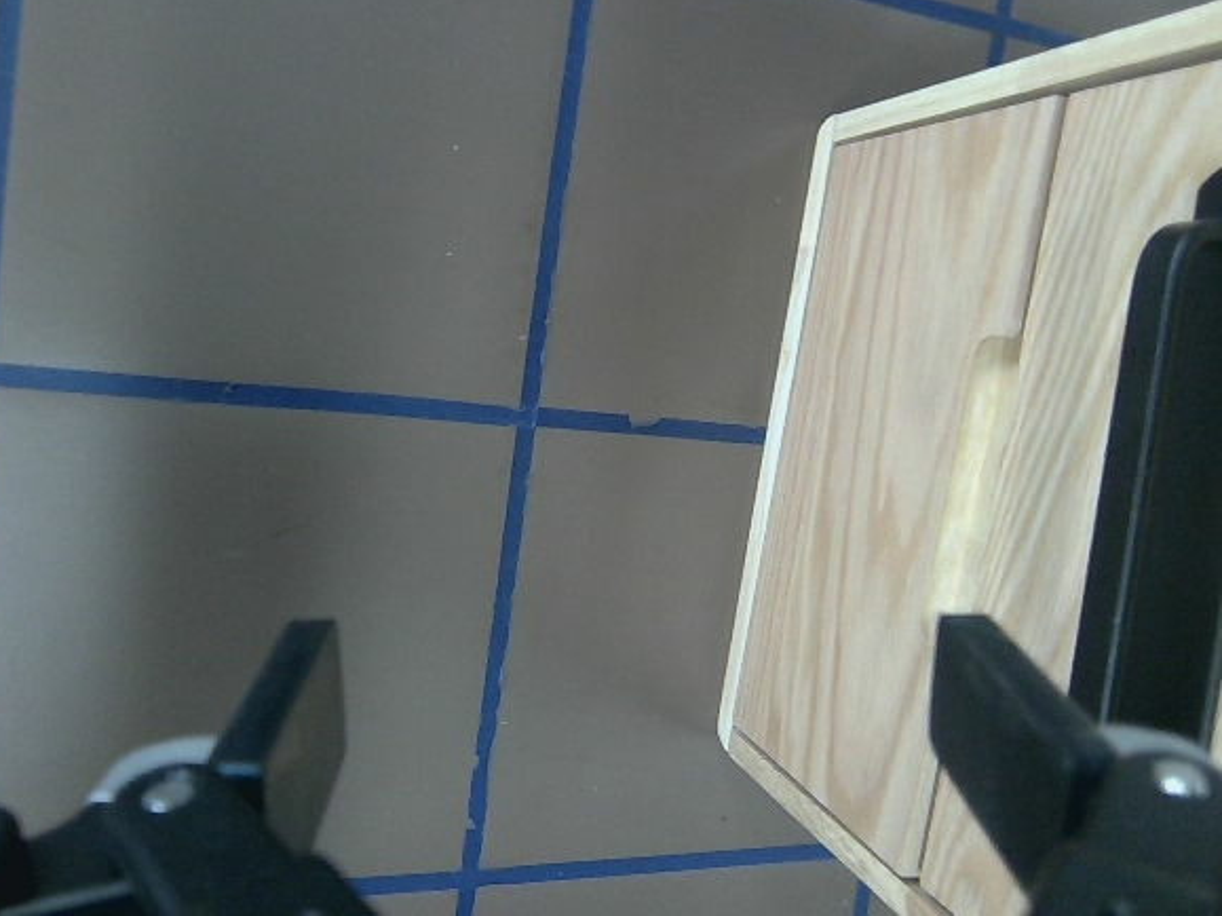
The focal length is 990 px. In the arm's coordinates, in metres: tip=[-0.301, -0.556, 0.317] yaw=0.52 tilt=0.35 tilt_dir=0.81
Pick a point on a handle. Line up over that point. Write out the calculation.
Handle: pixel (1170, 492)
Spot straight below the gripper: (377, 423)
Error right in the picture ≈ 0.182 m
Error up in the picture ≈ 0.000 m
Picture right, in the arm's axes = (cos(yaw), sin(yaw)) = (cos(0.52), sin(0.52)) = (0.868, 0.497)
Picture up, in the arm's axes = (-sin(yaw), cos(yaw)) = (-0.497, 0.868)
Move = error right × picture right + error up × picture up = 0.182 × (0.868, 0.497) + 0.000 × (-0.497, 0.868) = (0.158, 0.090) m
New position = tip + move = (-0.301, -0.556) + (0.158, 0.090) = (-0.143, -0.466) m
Length of the move = √(0.158² + 0.090²) = 0.182 m
Lined up before the move (within 0.02 m)? 0.182 ≥ 0.02, so no
